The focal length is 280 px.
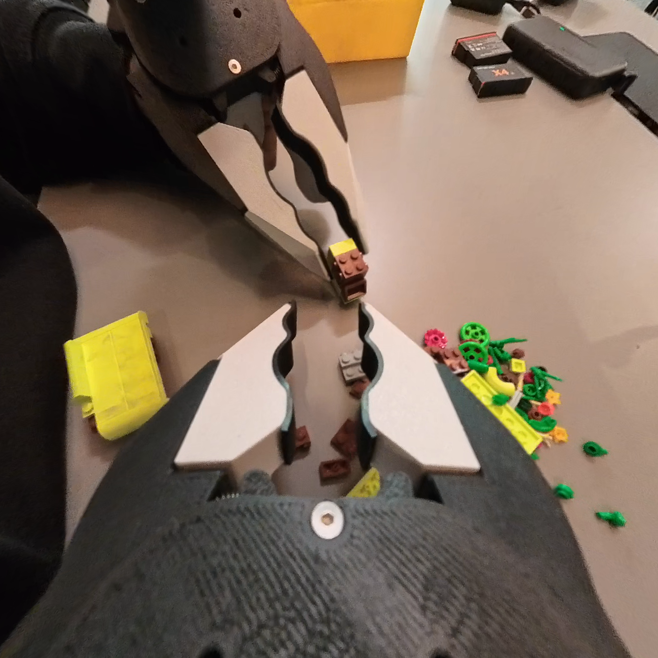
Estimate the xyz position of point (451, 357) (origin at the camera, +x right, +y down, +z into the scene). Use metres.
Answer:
(0.074, 0.018, 0.168)

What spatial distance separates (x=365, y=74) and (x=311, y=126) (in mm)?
252

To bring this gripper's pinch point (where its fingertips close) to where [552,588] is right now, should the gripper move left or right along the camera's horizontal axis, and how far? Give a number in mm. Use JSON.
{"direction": "right", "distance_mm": 37}

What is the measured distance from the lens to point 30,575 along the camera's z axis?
0.12m

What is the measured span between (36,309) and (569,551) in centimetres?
25.2

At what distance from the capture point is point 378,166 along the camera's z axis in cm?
25.6

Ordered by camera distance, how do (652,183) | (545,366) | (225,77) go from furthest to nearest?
(652,183) > (545,366) > (225,77)

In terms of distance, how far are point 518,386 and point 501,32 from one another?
484 mm

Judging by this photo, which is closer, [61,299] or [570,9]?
[61,299]

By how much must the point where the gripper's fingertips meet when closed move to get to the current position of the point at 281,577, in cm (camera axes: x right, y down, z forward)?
(-0.7, 5.3, -11.0)

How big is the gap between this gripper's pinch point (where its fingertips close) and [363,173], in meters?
0.17

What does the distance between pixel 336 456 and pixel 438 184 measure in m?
0.24

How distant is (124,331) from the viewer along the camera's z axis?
0.16 metres

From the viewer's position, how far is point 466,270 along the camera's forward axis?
209 millimetres

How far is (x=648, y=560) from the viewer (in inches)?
5.44

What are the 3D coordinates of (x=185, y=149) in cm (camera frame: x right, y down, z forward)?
(-7.1, -8.9, 13.6)

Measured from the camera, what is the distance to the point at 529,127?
28.1cm

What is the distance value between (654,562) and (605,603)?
3.4cm

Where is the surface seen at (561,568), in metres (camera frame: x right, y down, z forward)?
(0.040, 0.041, 0.047)

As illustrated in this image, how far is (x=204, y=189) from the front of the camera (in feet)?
0.79

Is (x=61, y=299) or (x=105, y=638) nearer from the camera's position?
(x=105, y=638)

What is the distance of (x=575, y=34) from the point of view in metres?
0.32

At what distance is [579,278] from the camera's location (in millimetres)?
207

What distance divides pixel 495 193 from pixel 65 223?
0.36m

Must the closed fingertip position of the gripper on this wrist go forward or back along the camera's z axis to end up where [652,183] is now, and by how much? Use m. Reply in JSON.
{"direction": "forward", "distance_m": 0.096}

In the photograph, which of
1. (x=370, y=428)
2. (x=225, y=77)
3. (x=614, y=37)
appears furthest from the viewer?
(x=614, y=37)

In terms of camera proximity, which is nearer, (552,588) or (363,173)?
(552,588)
